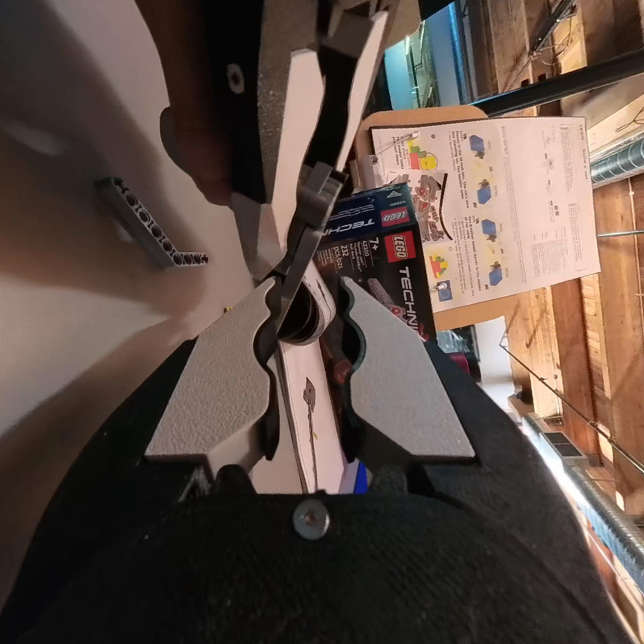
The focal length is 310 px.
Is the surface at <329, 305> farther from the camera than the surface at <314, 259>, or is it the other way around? The surface at <314, 259> is more distant.
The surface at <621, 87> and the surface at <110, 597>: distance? About 410.4 cm apart.
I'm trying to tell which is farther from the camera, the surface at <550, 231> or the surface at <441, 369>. Looks like the surface at <550, 231>.
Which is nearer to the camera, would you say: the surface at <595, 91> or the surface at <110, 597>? The surface at <110, 597> is in front.
